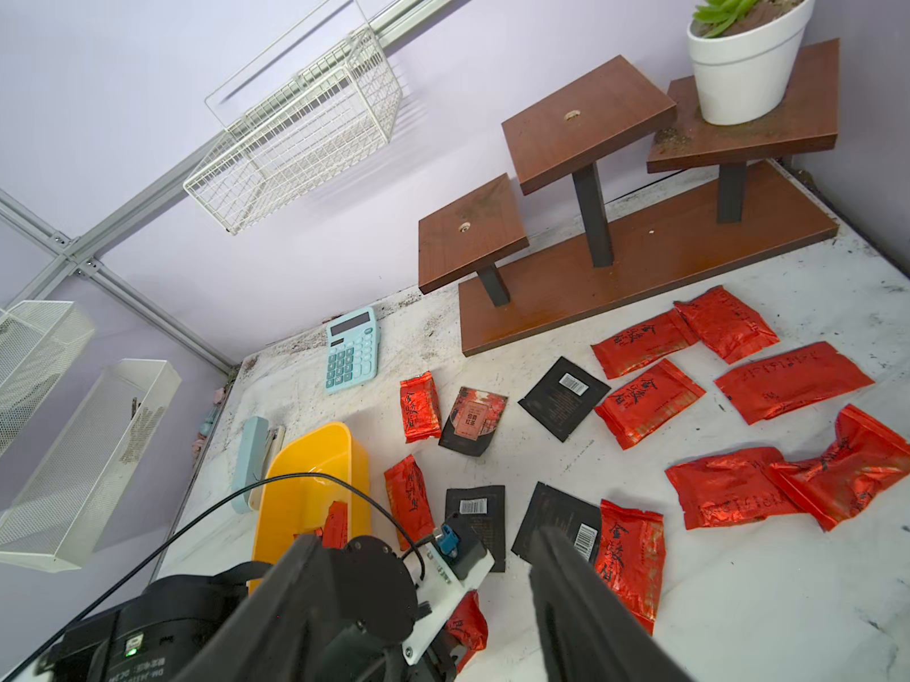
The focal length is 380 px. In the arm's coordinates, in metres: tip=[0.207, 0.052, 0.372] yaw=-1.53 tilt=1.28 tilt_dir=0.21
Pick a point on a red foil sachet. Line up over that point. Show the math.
Red foil sachet: at (638, 408)
Spot straight below the gripper: (638, 679)
Offset right in the picture ≈ 0.080 m
Offset up in the picture ≈ 0.213 m
Picture right, in the arm's axes = (cos(yaw), sin(yaw)) = (cos(-1.53), sin(-1.53)) = (0.041, -0.999)
Picture up, in the arm's axes = (-sin(yaw), cos(yaw)) = (0.999, 0.041)
Move = offset right × picture right + offset up × picture up = 0.080 × (0.041, -0.999) + 0.213 × (0.999, 0.041) = (0.216, -0.071) m
Target = tip + move = (0.207, 0.052) + (0.216, -0.071) = (0.423, -0.019) m
Distance to move = √(0.216² + (-0.071)²) = 0.227 m
Lined up before moving (within 0.02 m)? 0.227 ≥ 0.02, so no
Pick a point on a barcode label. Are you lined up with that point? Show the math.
Barcode label: at (471, 505)
Spot straight below the gripper: (638, 679)
Offset right in the picture ≈ -0.135 m
Offset up in the picture ≈ 0.158 m
Picture right, in the arm's axes = (cos(yaw), sin(yaw)) = (cos(-1.53), sin(-1.53)) = (0.041, -0.999)
Picture up, in the arm's axes = (-sin(yaw), cos(yaw)) = (0.999, 0.041)
Move = offset right × picture right + offset up × picture up = -0.135 × (0.041, -0.999) + 0.158 × (0.999, 0.041) = (0.152, 0.141) m
Target = tip + move = (0.207, 0.052) + (0.152, 0.141) = (0.359, 0.193) m
Distance to move = √(0.152² + 0.141²) = 0.207 m
Lined up (within 0.02 m)? 0.207 ≥ 0.02, so no
